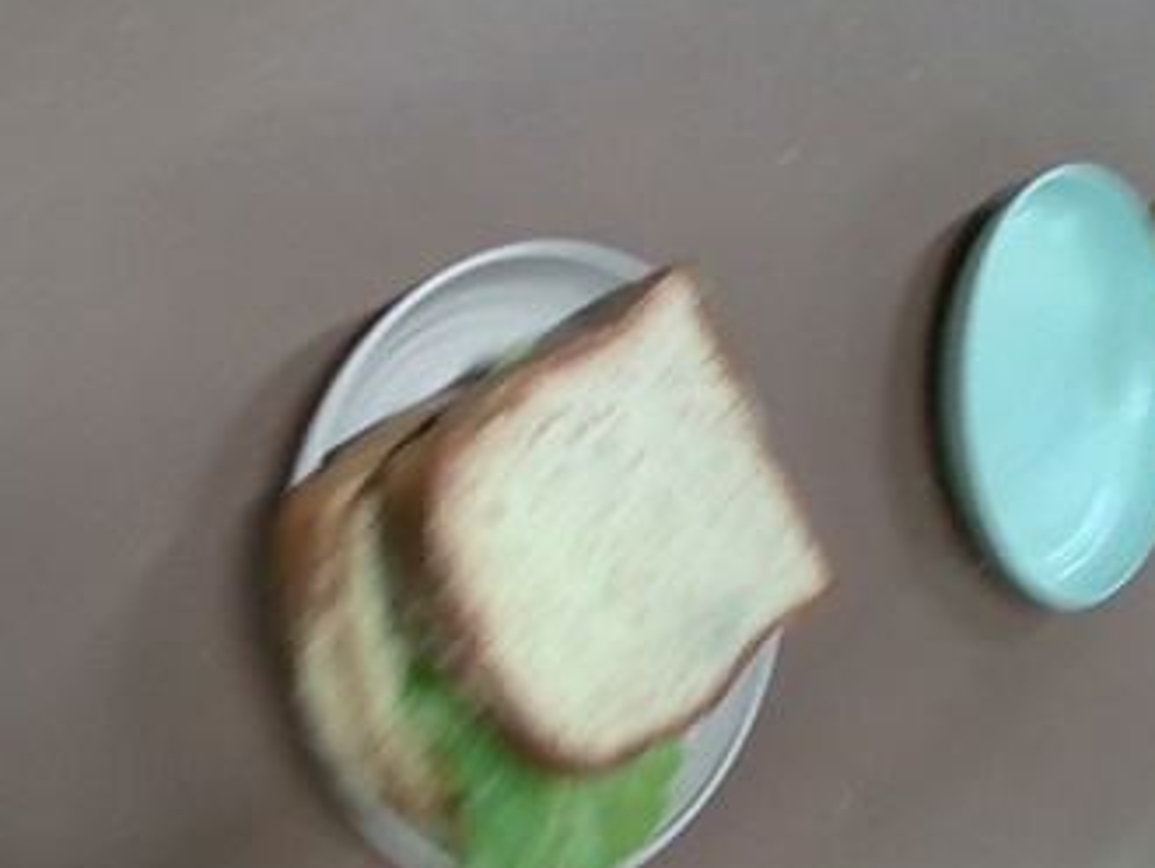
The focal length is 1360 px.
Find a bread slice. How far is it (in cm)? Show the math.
Position in the image: (596, 530)
Endpoints: (512, 370), (702, 713)
Apparent size = √((702 − 512)² + (713 − 370)²) = 392 px
Real size ≈ 11.0 cm
Distance = focal length × real size ÷ apparent size = 1360 × 11.0 ÷ 392 = 38.2 cm
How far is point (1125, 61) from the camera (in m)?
0.69
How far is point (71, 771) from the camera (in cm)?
34.4
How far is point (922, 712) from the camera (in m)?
0.59
